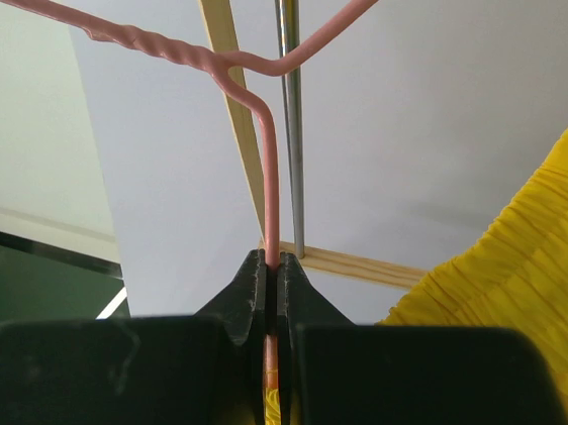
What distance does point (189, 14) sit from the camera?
1.538 feet

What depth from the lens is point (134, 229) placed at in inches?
27.63

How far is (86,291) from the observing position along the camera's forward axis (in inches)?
48.39

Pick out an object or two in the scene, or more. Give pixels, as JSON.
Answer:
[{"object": "shorts", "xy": [533, 280]}, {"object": "wire", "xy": [271, 177]}]

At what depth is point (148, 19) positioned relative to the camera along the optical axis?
485mm

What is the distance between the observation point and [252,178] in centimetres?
29.0

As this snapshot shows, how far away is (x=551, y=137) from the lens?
44.0 centimetres

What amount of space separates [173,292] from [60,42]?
47.1 cm

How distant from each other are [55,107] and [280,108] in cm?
45.7

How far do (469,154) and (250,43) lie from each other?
0.294m

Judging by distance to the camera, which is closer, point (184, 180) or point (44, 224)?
point (184, 180)

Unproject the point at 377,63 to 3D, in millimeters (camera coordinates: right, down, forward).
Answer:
(105, -168, 445)

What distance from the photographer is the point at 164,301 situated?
0.789m

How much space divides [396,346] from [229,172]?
557mm

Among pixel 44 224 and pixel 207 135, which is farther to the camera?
pixel 44 224

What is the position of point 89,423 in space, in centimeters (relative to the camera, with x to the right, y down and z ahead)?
(-1.5, 1.6, 2.9)

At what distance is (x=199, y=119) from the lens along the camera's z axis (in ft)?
1.785
